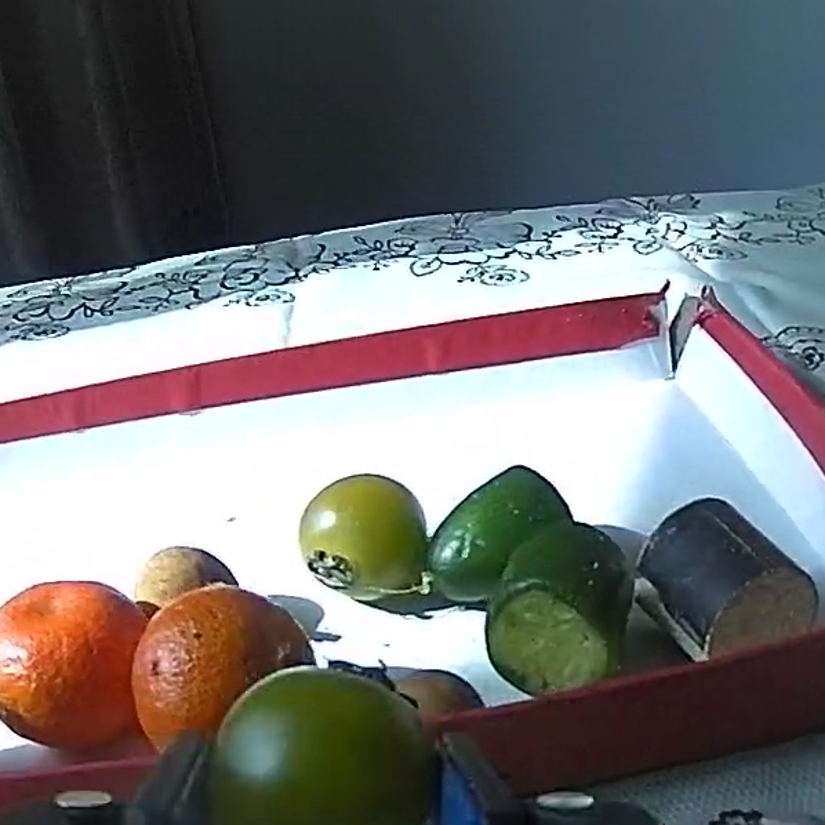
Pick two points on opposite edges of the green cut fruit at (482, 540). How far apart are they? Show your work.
Real size ≈ 4.1 cm
Edges: (434, 587), (545, 480)
Size in pixels = √((545 - 434)² + (587 - 480)²) = 154 px
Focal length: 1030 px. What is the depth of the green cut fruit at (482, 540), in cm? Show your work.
Distance = focal length · real size / size in pixels = 1030 · 4.1 / 154 = 27.4 cm
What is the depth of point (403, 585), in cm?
27.5
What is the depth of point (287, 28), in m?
1.197
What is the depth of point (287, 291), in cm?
52.6
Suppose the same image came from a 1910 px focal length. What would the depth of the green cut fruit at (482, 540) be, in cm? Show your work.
Distance = focal length · real size / size in pixels = 1910 · 4.1 / 154 = 50.9 cm
